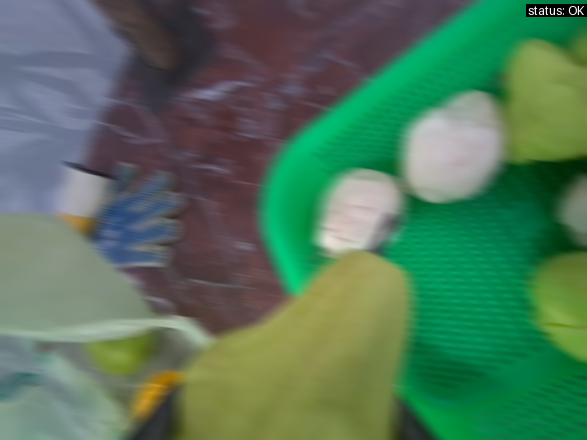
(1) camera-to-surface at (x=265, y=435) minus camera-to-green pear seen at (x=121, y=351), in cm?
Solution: -23.6 cm
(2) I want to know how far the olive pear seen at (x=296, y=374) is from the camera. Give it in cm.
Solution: 7.8 cm
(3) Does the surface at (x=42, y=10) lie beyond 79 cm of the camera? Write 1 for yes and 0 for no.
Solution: 0
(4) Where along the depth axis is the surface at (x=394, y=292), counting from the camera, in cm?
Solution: 9.5 cm
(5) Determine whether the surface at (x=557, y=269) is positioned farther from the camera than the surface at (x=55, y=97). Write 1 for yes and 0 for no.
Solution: 0
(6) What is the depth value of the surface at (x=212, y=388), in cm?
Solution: 7.8 cm
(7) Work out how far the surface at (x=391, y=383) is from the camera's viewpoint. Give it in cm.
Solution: 8.2 cm
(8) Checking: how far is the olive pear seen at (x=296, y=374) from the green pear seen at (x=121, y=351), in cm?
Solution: 31.7 cm
